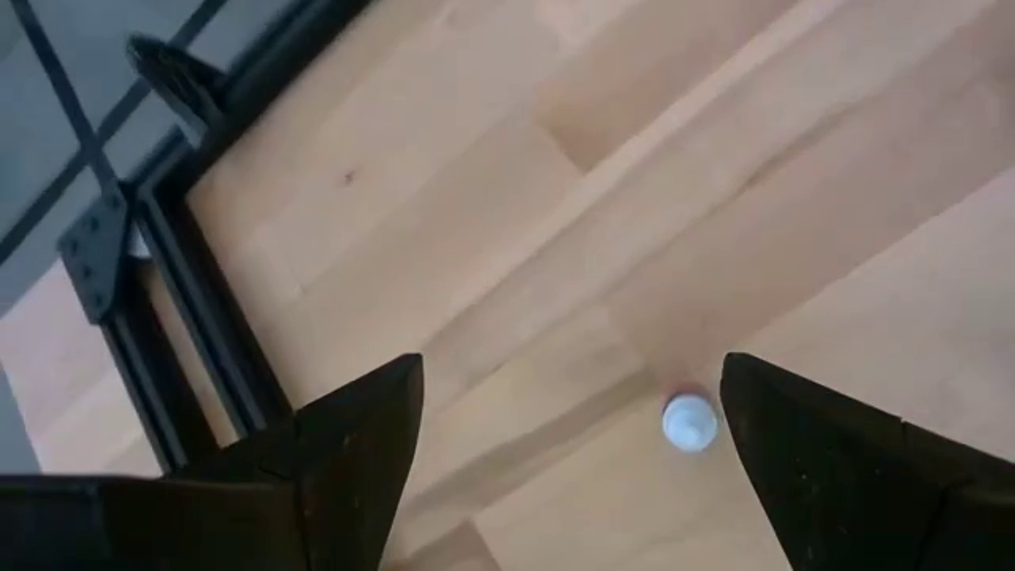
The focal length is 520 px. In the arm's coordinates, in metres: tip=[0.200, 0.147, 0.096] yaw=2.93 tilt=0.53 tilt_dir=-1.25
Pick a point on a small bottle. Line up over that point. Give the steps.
Small bottle: at (689, 413)
Spot straight below the gripper: (613, 362)
Gap right in the picture ≈ 0.029 m
Gap up in the picture ≈ -0.016 m
Picture right, in the arm's axes = (cos(yaw), sin(yaw)) = (cos(2.93), sin(2.93)) = (-0.978, 0.210)
Picture up, in the arm's axes = (-sin(yaw), cos(yaw)) = (-0.210, -0.978)
Move = gap right * picture right + gap up * picture up = 0.029 * (-0.978, 0.210) + (-0.016) * (-0.210, -0.978) = (-0.025, 0.022) m
New position = tip + move = (0.200, 0.147) + (-0.025, 0.022) = (0.175, 0.169) m
Distance to move = sqrt((-0.025)^2 + 0.022^2) = 0.033 m
Lined up already (within 0.02 m)? 0.033 >= 0.02, so no
